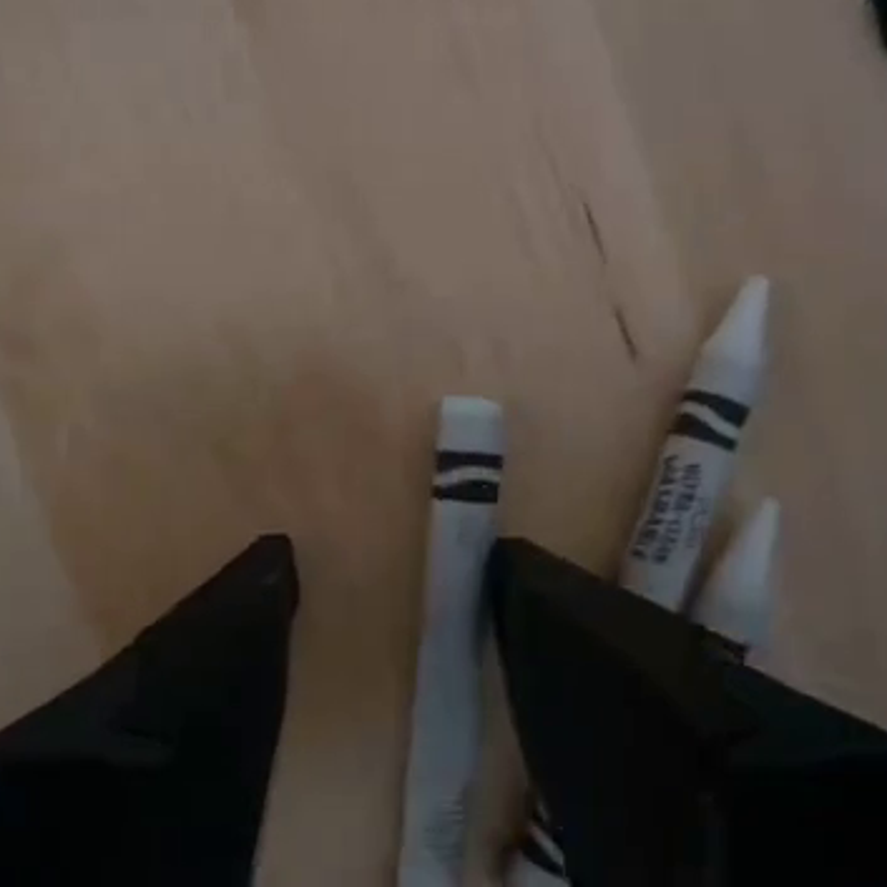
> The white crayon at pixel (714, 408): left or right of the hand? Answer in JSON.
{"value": "right"}
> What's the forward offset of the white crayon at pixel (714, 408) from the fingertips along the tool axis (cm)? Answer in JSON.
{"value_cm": 0.9}
